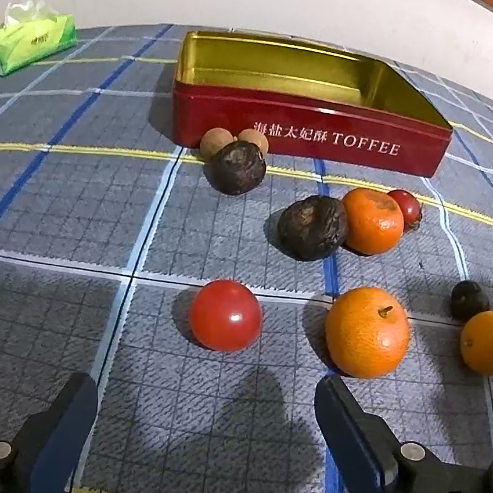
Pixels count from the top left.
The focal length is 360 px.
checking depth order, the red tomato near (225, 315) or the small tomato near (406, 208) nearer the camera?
The red tomato is nearer.
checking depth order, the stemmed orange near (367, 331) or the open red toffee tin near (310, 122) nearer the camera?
The stemmed orange is nearer.
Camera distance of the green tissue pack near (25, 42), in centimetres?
Its depth is about 35.4 centimetres.
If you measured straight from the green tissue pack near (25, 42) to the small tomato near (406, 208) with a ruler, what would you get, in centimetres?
That's roughly 48.3 centimetres.
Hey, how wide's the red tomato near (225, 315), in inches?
Probably around 1.2 inches.
